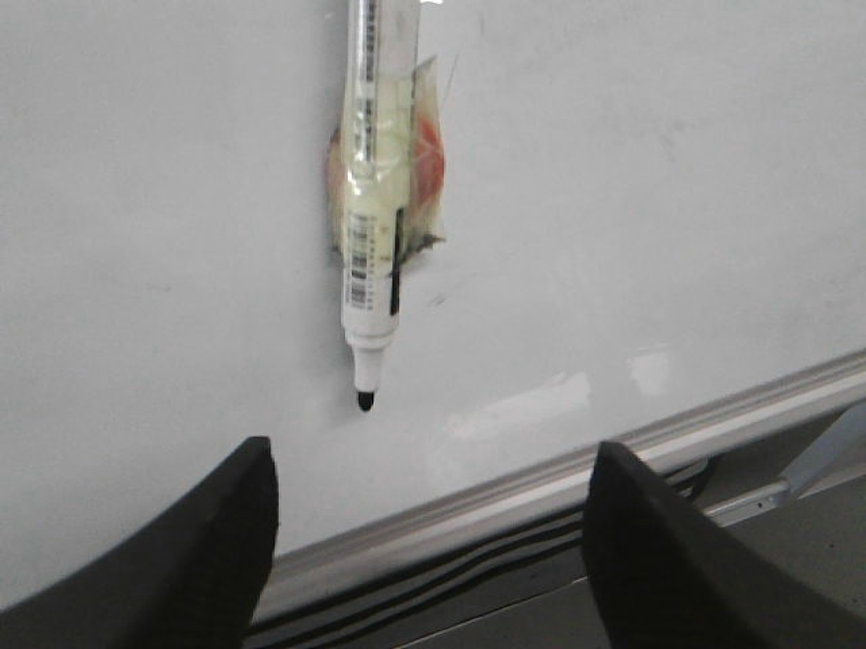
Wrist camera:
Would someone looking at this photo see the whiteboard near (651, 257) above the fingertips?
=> Yes.
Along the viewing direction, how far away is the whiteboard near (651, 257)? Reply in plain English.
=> Somewhere near 212 mm.
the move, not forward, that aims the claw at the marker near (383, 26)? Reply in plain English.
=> Jog 10 mm to the left and 76 mm up.
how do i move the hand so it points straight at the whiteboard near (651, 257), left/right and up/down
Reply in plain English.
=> 71 mm to the right and 10 mm up, then it's aligned.
